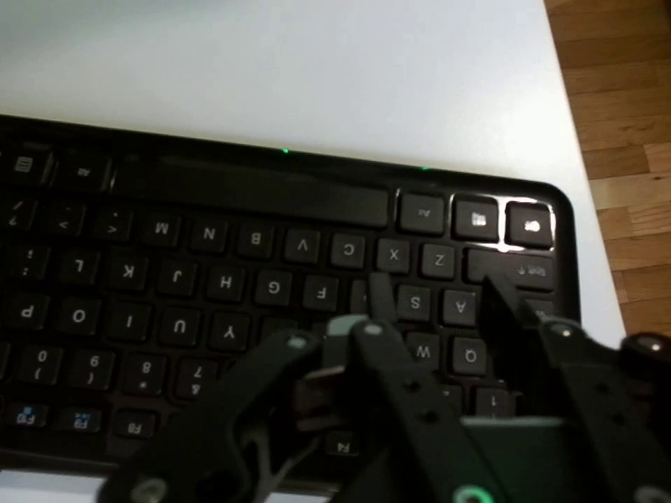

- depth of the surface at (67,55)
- approximately 0.238 m
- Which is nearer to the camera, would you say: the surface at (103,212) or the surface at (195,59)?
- the surface at (103,212)
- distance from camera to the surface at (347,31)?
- approximately 0.252 m
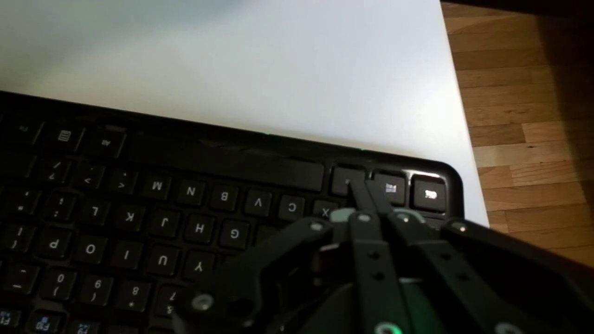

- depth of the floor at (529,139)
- approximately 1.010 m
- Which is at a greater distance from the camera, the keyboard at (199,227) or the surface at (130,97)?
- the surface at (130,97)
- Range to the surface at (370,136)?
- approximately 0.219 m
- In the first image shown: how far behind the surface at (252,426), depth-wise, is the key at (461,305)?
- approximately 0.112 m
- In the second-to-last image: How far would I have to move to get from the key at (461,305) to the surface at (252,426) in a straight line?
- approximately 0.130 m
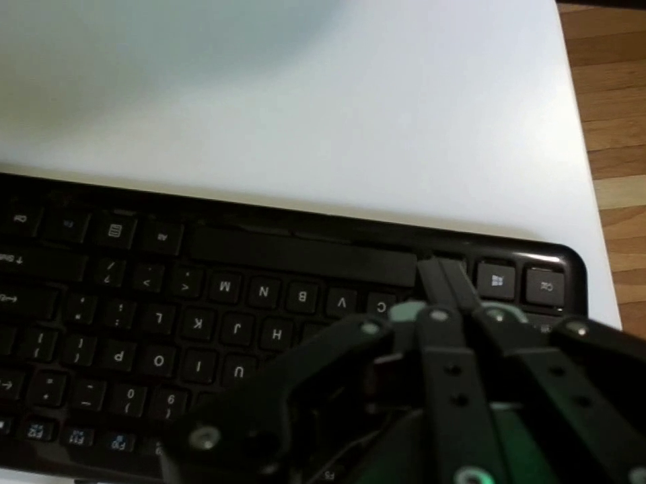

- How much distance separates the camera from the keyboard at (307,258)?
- approximately 0.240 m
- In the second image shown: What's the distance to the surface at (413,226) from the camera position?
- approximately 0.123 m
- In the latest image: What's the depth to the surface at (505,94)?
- approximately 0.268 m
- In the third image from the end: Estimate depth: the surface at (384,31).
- approximately 0.254 m
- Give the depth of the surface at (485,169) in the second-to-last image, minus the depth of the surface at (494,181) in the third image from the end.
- 0.753 m
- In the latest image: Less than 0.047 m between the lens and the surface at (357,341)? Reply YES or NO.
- NO
